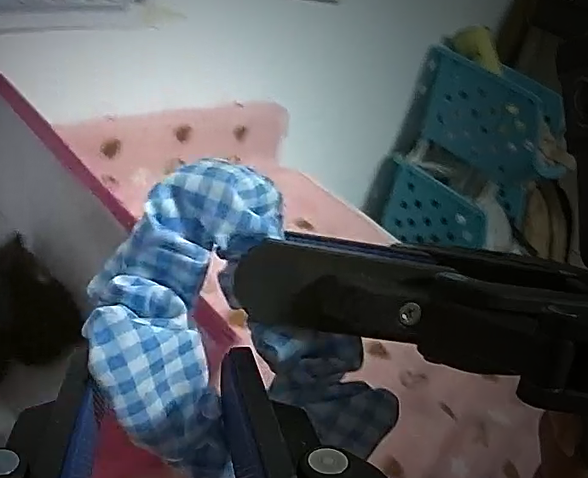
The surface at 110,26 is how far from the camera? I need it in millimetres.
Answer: approx. 360 mm
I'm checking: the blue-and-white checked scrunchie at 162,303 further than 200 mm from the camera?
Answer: no
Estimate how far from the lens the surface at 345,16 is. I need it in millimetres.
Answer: approx. 585 mm
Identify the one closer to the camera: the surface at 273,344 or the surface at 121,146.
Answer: the surface at 273,344
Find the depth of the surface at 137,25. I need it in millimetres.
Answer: approx. 379 mm
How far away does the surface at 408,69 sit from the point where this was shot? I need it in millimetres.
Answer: approx. 801 mm
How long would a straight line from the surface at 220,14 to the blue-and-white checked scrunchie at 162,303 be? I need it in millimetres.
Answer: approx. 390 mm
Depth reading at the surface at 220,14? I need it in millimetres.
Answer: approx. 438 mm
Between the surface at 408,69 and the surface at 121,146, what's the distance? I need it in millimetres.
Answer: approx. 546 mm
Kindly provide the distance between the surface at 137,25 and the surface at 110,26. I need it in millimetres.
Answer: approx. 26 mm
